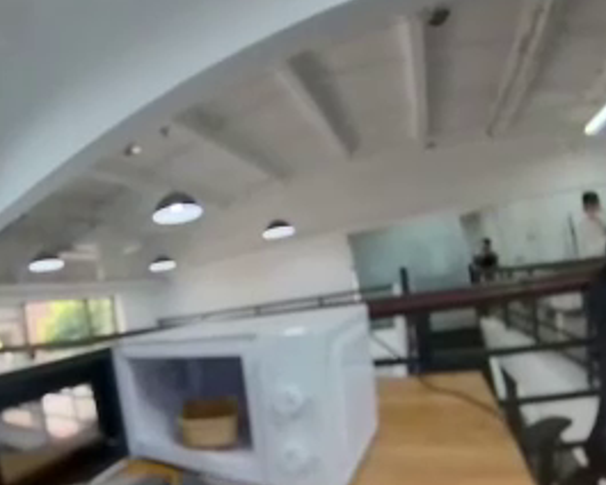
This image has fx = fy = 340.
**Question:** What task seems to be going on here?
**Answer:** A small tan container seems to be being put into or taken out of a white microwave.

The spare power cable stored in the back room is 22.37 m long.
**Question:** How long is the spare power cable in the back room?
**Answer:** 22.37 m

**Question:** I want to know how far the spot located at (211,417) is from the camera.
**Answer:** approx. 2 ft

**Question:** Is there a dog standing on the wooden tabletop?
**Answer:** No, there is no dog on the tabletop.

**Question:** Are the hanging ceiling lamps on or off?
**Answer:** They are on.

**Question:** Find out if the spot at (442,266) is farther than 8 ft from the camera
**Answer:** yes

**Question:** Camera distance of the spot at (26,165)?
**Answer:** approx. 7 ft

